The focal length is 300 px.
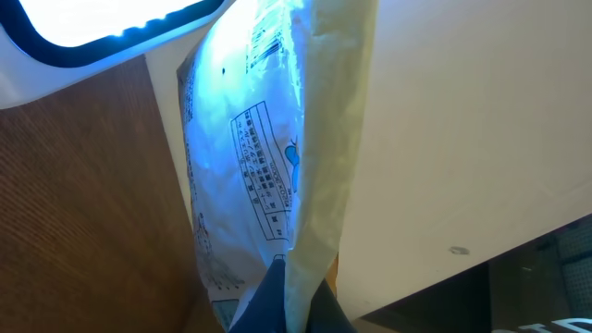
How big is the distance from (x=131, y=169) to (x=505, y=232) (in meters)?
0.353

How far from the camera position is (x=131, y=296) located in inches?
14.93

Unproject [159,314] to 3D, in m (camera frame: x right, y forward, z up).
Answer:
(-0.231, 0.514, -0.259)

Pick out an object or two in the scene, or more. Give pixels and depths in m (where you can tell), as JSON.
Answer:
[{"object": "snack packet", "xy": [250, 158]}, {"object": "glowing scanner", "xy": [83, 37], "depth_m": 0.098}]

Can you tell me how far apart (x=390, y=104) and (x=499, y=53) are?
0.067 meters

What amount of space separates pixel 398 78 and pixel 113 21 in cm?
15.7

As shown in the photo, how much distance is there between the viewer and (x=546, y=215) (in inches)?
9.49

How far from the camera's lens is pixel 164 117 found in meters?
0.301

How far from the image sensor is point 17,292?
0.648 feet

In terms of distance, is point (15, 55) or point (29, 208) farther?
point (29, 208)

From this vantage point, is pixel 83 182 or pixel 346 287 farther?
pixel 346 287

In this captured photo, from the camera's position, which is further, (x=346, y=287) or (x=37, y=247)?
(x=346, y=287)

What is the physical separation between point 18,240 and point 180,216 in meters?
0.278

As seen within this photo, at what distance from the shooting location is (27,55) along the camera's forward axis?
87 mm

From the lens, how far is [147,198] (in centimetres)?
33.2

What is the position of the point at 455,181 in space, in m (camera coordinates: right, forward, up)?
(0.133, 0.245, -0.013)

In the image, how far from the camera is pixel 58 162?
0.195 metres

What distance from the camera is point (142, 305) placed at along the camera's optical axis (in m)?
0.423
